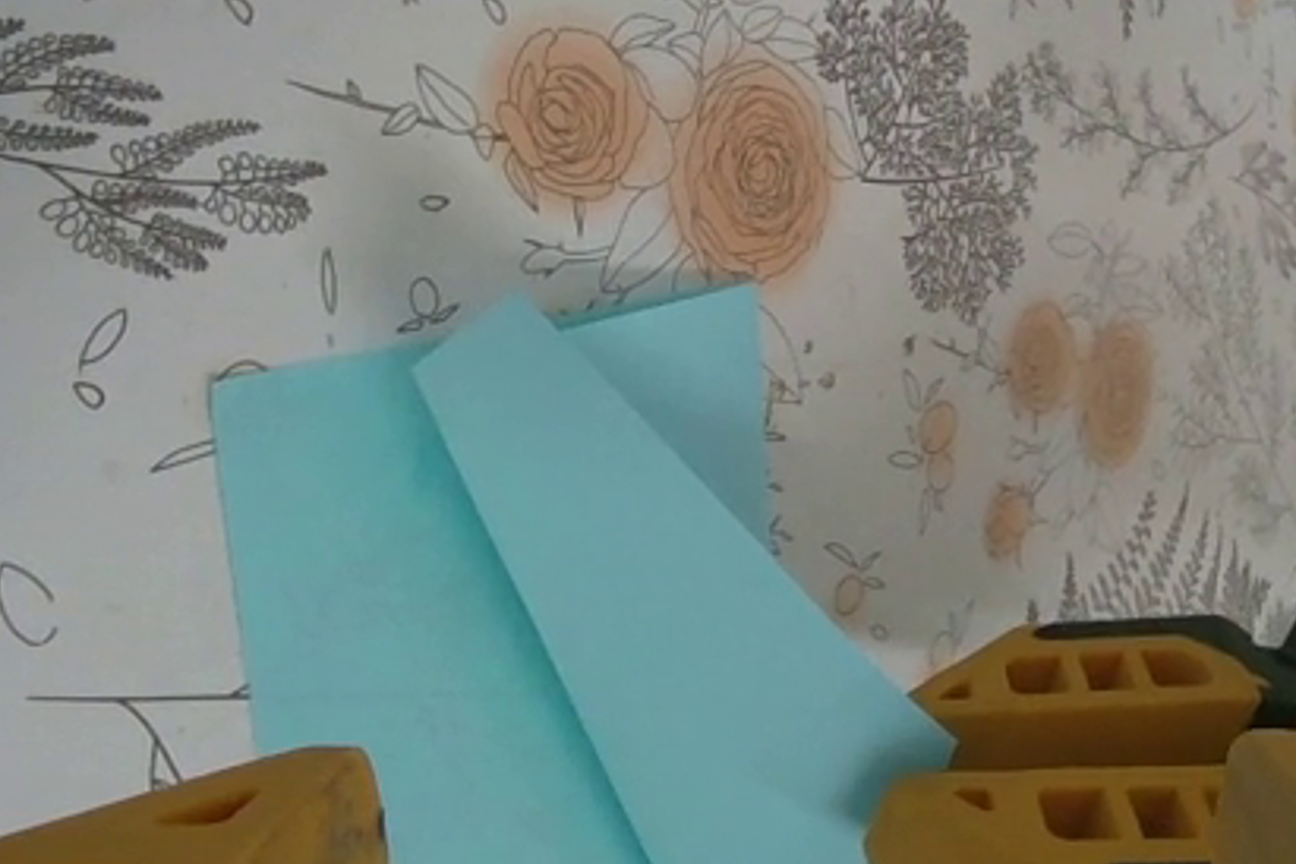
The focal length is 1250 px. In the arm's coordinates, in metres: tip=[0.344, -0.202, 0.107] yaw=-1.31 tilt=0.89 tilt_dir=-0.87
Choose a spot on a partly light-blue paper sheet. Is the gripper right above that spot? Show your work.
Partly light-blue paper sheet: pixel (635, 748)
Going straight down, the gripper lands at: (236, 567)
Offset right in the image ≈ 0.053 m
Offset up in the image ≈ -0.038 m
Image right, in the arm's axes = (cos(yaw), sin(yaw)) = (cos(-1.31), sin(-1.31)) = (0.258, -0.966)
Image up, in the arm's axes = (-sin(yaw), cos(yaw)) = (0.966, 0.258)
Move = offset right × image right + offset up × image up = 0.053 × (0.258, -0.966) + (-0.038) × (0.966, 0.258) = (-0.023, -0.061) m
Target = tip + move = (0.344, -0.202) + (-0.023, -0.061) = (0.321, -0.263) m
Distance to move = √((-0.023)² + (-0.061)²) = 0.065 m
Lined up (within 0.02 m)? 0.065 ≥ 0.02, so no
